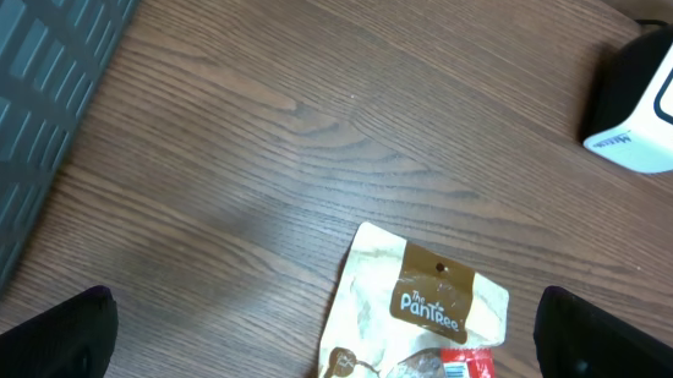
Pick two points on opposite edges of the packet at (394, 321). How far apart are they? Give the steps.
Physical size ≈ 12.0 cm
Opposite edges: (334, 301), (475, 348)
Apparent size = √((475 − 334)² + (348 − 301)²) = 149 px
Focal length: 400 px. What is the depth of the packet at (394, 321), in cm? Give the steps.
Depth = focal length × physical size / apparent size = 400 × 12.0 / 149 = 32.2 cm
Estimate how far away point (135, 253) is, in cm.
29.9
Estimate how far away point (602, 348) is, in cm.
7.1
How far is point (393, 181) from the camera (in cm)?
34.9
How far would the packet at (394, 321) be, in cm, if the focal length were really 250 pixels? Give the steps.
Depth = focal length × physical size / apparent size = 250 × 12.0 / 149 = 20.1 cm
